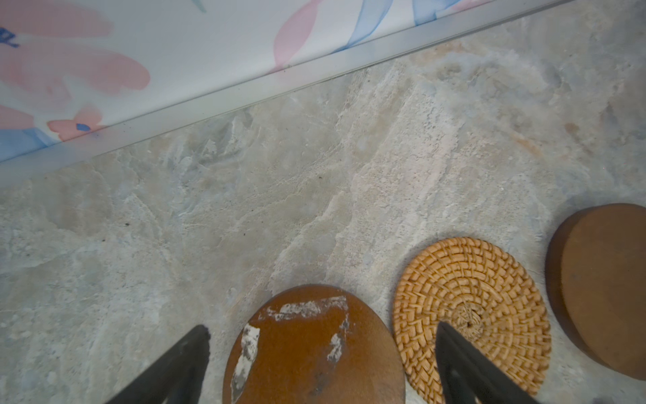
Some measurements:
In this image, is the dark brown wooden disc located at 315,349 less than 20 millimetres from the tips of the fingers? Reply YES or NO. NO.
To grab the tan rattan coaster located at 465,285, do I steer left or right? Right.
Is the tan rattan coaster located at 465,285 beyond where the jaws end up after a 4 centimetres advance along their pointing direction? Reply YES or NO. YES.
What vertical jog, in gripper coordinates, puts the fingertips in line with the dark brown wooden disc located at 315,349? Down 49 millimetres.
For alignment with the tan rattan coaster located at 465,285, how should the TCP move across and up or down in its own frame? Right 103 millimetres, down 27 millimetres.
